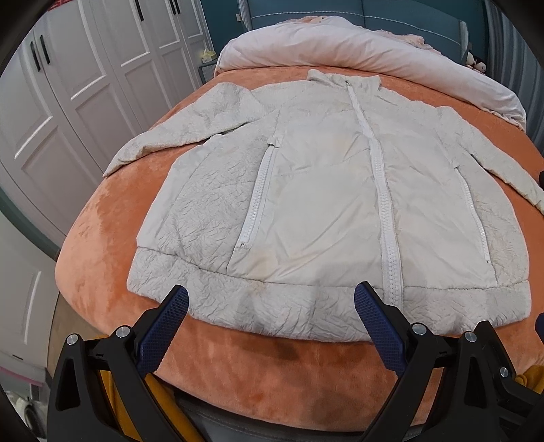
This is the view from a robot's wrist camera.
Where along the depth axis is the large off-white zip jacket at column 323, row 203, counting from the camera (inches)?
Roughly 9.0 inches.
Find the distance between the orange bed cover at column 272, row 367 and the camera. Use inches.
Roughly 6.5 inches.
Estimate depth: point column 316, row 255. Use inches.
Roughly 7.5 inches.
Am I right that point column 270, row 114 is closer to the camera than point column 187, row 274, or not? Reply YES or NO.
NO.
How far from the camera would you say point column 311, row 392 is (inches)?
Roughly 5.7 inches.
